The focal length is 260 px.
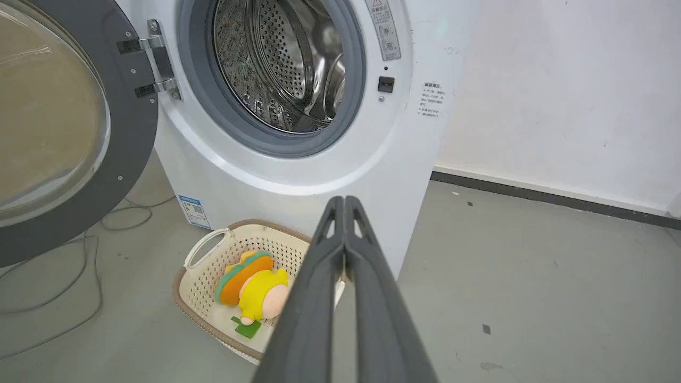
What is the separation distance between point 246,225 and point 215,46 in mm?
372

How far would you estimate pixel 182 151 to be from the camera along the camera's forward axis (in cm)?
57.1

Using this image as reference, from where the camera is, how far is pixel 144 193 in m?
0.91

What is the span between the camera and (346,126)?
441 millimetres

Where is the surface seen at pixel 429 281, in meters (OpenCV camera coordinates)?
(0.233, 0.230, 0.666)

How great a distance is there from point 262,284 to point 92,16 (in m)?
0.52

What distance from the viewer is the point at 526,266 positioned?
706mm

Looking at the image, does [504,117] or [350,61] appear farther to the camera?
[504,117]

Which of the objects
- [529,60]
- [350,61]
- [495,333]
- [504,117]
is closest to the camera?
[350,61]

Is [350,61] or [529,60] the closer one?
[350,61]

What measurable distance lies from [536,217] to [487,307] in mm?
444

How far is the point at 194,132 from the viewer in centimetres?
54.9

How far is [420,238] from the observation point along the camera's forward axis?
0.77 metres

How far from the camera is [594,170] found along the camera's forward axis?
79.3cm

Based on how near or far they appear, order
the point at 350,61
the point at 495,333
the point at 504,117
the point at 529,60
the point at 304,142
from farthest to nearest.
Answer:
the point at 504,117 > the point at 529,60 > the point at 495,333 > the point at 304,142 > the point at 350,61

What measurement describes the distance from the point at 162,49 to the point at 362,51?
1.169 feet

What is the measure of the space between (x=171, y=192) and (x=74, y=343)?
51.0 centimetres

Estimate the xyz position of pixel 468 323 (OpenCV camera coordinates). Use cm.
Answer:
(29.5, 29.9, 58.2)

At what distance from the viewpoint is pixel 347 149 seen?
467 millimetres

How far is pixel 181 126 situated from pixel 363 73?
1.300 ft

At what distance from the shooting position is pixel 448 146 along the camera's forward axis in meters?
0.88

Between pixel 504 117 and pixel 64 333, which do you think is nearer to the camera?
pixel 64 333

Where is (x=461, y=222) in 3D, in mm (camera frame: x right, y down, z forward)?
(396, 98, 834)
